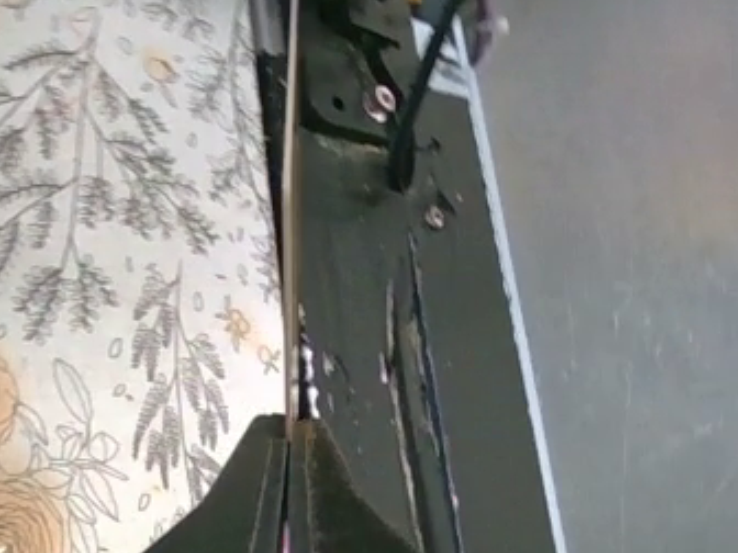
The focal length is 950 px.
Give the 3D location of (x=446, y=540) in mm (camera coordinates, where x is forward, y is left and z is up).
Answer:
(352, -28, -99)

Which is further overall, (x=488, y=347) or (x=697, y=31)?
(x=697, y=31)

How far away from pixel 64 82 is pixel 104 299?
0.245 ft

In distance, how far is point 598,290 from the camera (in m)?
0.481

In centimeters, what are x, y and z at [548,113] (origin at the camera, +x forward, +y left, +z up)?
(50.3, -9.2, 8.5)

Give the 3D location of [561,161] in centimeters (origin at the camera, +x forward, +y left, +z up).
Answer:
(49.6, -9.8, 5.9)

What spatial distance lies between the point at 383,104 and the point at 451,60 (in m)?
0.077

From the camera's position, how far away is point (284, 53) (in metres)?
0.375

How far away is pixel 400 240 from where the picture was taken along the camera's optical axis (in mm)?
387

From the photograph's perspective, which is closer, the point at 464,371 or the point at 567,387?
the point at 464,371

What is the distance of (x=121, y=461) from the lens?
27.5 cm

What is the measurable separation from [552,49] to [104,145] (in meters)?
0.298

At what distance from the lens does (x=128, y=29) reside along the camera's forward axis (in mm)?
330

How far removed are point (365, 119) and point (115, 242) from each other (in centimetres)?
13.0

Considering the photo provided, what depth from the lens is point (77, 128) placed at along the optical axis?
11.91 inches

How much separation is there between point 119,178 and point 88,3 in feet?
0.215

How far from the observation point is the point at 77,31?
31.5 cm

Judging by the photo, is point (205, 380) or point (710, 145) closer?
point (205, 380)

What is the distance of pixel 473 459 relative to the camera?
0.375m

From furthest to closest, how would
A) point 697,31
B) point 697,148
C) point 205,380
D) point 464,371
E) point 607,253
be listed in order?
point 697,31, point 697,148, point 607,253, point 464,371, point 205,380

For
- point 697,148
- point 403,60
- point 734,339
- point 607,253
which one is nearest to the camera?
point 403,60

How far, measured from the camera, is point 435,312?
387 mm

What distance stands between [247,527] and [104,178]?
0.751 ft
